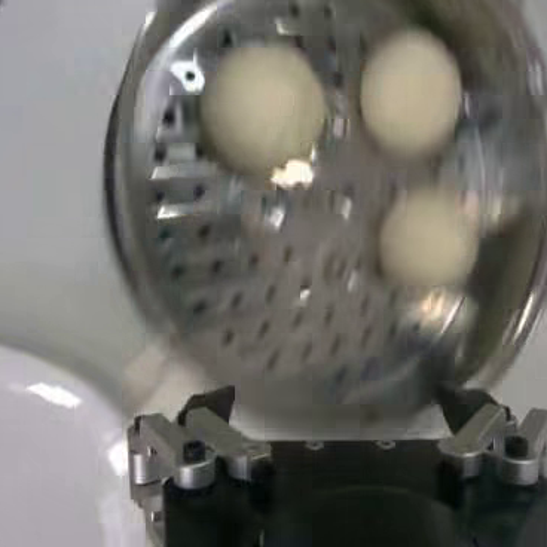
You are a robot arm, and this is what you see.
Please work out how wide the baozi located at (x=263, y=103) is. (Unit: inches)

To grasp the baozi located at (x=263, y=103), the gripper must open about 3 in.

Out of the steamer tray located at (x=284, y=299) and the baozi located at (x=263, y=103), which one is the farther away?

Looking at the steamer tray located at (x=284, y=299) and the baozi located at (x=263, y=103), the one further back is the steamer tray.

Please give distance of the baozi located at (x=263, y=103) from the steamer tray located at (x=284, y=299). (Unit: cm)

The baozi located at (x=263, y=103) and the steamer tray located at (x=284, y=299) are 13 cm apart.

